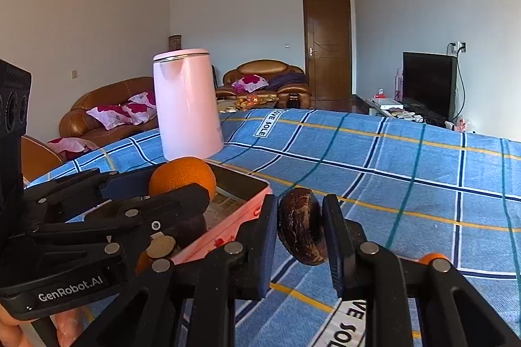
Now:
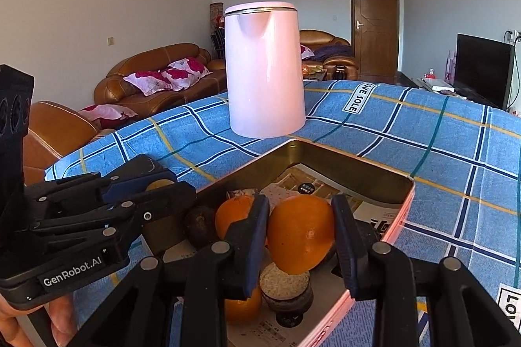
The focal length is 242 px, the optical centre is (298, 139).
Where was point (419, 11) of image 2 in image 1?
[369, 34]
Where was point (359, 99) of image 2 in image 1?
[267, 124]
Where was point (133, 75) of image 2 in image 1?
[95, 109]
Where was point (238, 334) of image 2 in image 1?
hidden
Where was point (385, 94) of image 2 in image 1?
[290, 118]
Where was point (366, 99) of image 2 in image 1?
[273, 124]
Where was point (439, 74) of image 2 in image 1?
[389, 93]
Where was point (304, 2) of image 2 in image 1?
[259, 32]
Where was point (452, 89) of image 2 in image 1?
[401, 106]
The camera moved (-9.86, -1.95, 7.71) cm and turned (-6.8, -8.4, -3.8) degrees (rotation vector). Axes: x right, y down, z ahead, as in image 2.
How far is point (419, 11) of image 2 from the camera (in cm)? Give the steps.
Same point in image 1: (369, 34)
Lens distortion: too large to triangulate
Depth by eye ≈ 286.3 cm
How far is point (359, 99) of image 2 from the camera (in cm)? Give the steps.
Same point in image 1: (267, 124)
Lens distortion: small
With the camera's turn undone = (267, 124) rotated by (6.8, 8.4, 3.8) degrees = (304, 94)
Parallax in x = 304 - 359 = -55 px
Pixels from centre = 304 - 298 = 6 px
Depth = (focal length × move right - pixels from centre × move ahead) / parallax = (242 × (-9.86) - 6 × 7.71) / (-55) = (-2386.12 - 46.26) / (-55) = -2432.38 / (-55) = 44.2 cm
